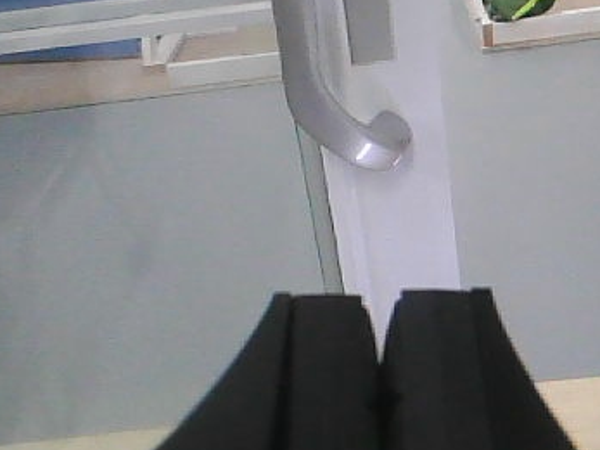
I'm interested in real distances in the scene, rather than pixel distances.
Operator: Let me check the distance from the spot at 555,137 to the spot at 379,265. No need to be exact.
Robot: Best guess: 163 cm.
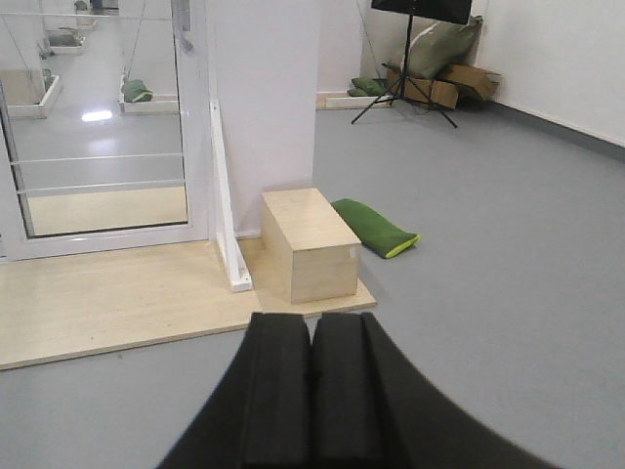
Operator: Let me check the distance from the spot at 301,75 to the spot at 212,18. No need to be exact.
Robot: Best guess: 38 cm.
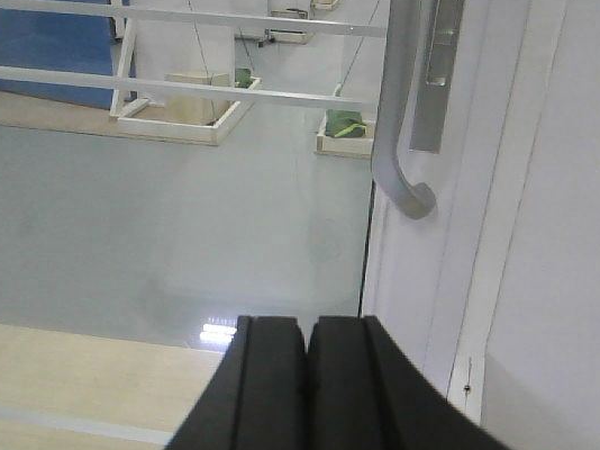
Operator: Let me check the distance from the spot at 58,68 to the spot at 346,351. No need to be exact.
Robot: Best guess: 53 cm.
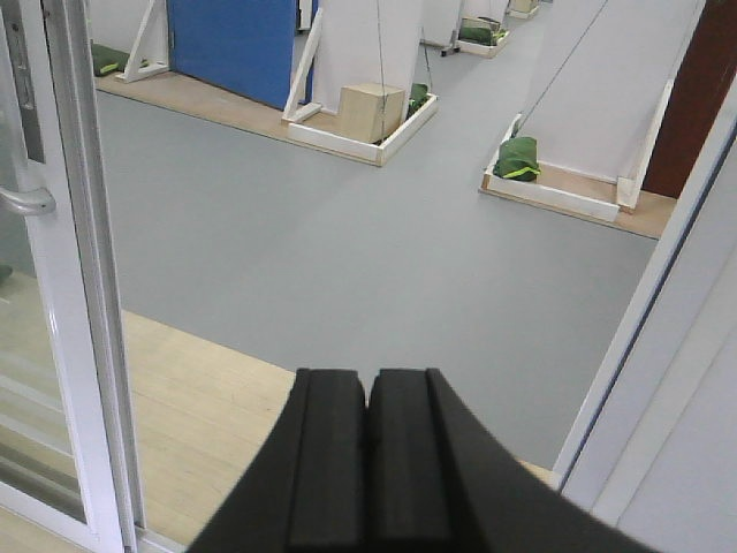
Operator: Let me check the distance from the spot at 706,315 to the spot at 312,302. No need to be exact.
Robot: Best guess: 144 cm.
